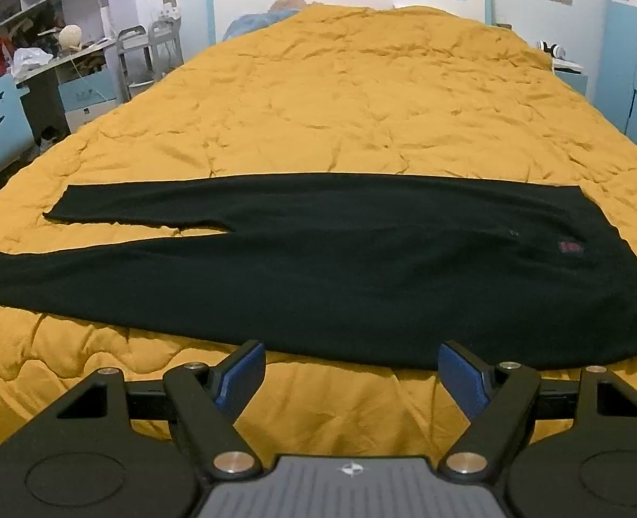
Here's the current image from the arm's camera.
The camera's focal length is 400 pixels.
Query: How far would I have to move to get from the surface at <356, 304> to the surface at <352, 156> in a straight line?
A. 198 mm B. 791 mm C. 396 mm
Result: C
Query: Could you figure out which of the surface at <352, 156> and the surface at <592, 33> is farther away?
A. the surface at <352, 156> B. the surface at <592, 33>
Result: B
Query: Am I right that the surface at <334, 303> is closer to the camera than the surface at <532, 234>, or not?
A. No B. Yes
Result: B
Query: Is the distance from the camera to the surface at <573, 149> smaller than the distance from the camera to the surface at <356, 304>?
A. Yes B. No
Result: B
Query: The surface at <14, 182> closer than 400 mm to the lens?
A. No B. Yes
Result: A
